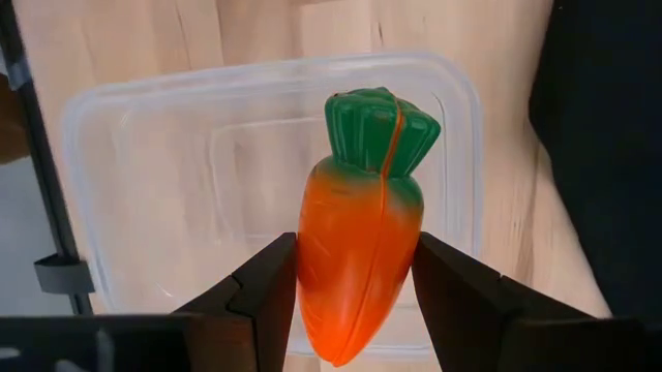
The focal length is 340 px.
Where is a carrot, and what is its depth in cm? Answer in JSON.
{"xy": [362, 208], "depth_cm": 8.5}
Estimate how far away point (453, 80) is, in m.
0.185
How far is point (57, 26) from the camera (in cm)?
22.1
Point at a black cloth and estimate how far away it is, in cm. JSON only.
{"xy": [596, 94], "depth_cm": 16.7}
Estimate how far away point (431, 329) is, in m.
0.091
